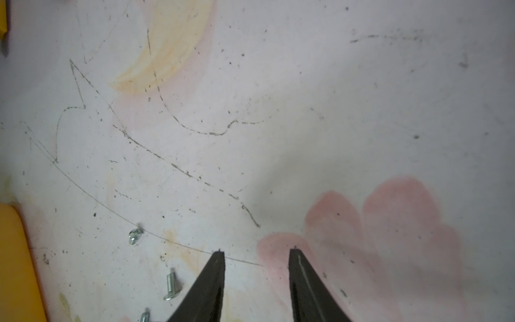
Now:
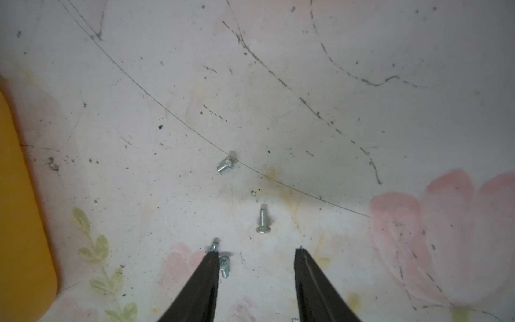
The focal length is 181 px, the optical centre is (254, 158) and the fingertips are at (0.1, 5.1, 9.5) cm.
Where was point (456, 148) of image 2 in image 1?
[317, 170]
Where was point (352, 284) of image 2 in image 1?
out of view
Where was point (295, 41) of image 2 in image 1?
[156, 121]
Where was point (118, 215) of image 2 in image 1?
[83, 296]
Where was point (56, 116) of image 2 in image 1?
[43, 222]
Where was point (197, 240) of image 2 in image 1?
[134, 312]
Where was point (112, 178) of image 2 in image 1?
[76, 263]
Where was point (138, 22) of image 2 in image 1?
[72, 143]
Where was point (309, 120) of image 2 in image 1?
[183, 180]
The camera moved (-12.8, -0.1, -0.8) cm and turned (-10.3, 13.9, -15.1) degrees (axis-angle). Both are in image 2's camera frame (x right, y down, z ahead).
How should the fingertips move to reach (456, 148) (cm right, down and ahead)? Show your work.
In image 1: (317, 170)
Lens distortion: small
With the camera's turn undone = (317, 170) rotated by (10.3, -13.9, 15.1) degrees = (270, 147)
Parallax in x = 270 − 456 = -186 px
Pixels from centre = 270 − 254 = 16 px
Depth = (focal length × move right − pixels from centre × move ahead) / parallax = (181 × (-12.8) − 16 × (-0.8)) / (-186) = (-2316.8 − (-12.8)) / (-186) = -2304 / (-186) = 12.4 cm
Right of the camera = (x − centre x) × depth / focal length = (456 − 254) × 12.4 / 181 = 13.8 cm
Down from the camera = (y − centre y) × depth / focal length = (148 − 158) × 12.4 / 181 = -0.7 cm
From the fingertips = (right, down, depth) − fingertips = (13.8, -0.7, 12.4) − (0.1, 5.1, 9.5) = (13.7, -5.8, 2.9) cm
Would the fingertips close on that exact spot? no
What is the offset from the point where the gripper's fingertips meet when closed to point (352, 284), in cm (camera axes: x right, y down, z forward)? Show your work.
In image 1: out of view, so can't triangulate
Depth by eye ≈ 14.7 cm
Right of the camera ≈ 8.0 cm
Down from the camera ≈ 9.6 cm
From the fingertips = (right, down, depth) − fingertips = (8.0, 9.6, 14.7) − (0.1, 5.1, 9.5) = (7.9, 4.5, 5.2) cm
Would the fingertips close on that exact spot? no
